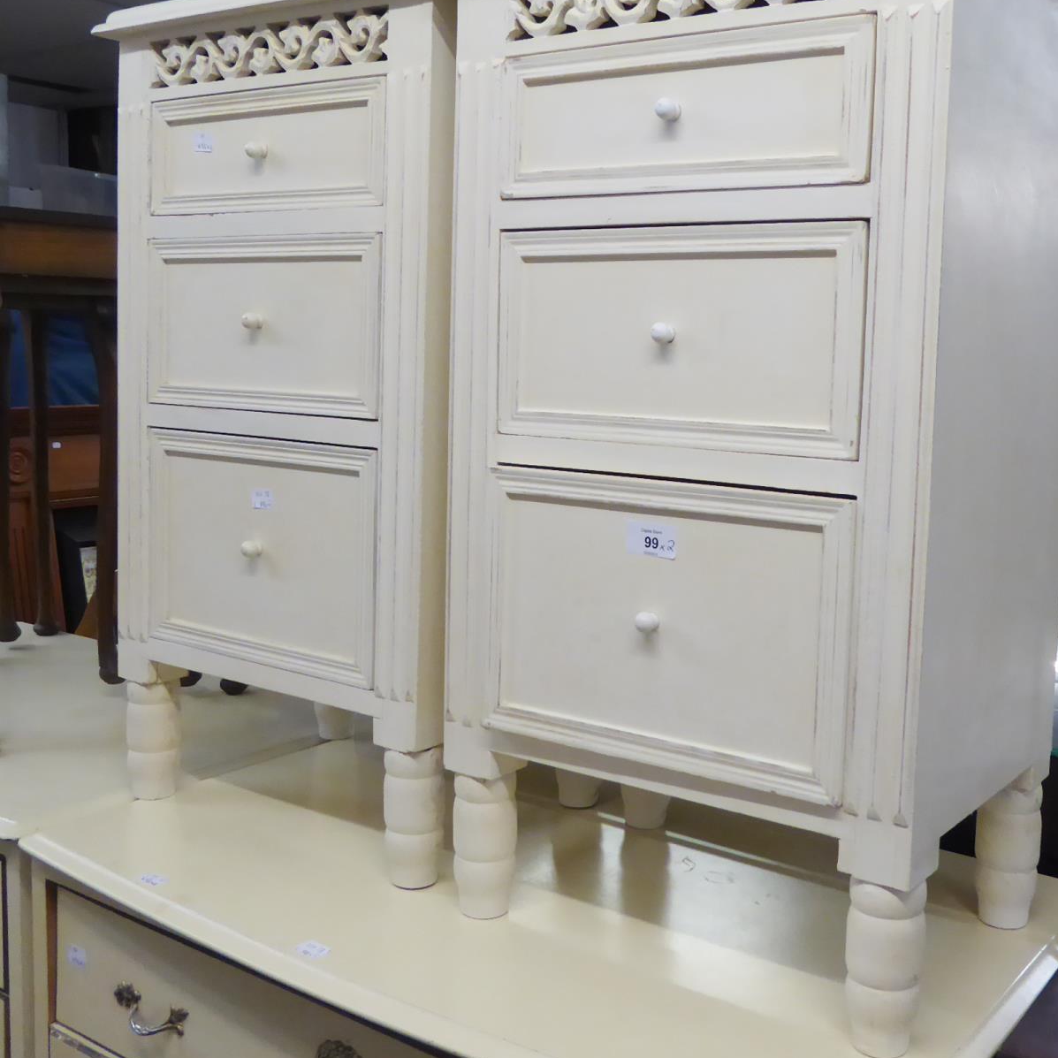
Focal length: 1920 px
[INFO] more remote of the turned table leg at (108, 489) and the top drawer at (696, 110): The turned table leg
[INFO] depth to the spot at (574, 412): 4 ft
[INFO] camera distance the spot at (241, 468) minus the spot at (923, 690): 1 ft
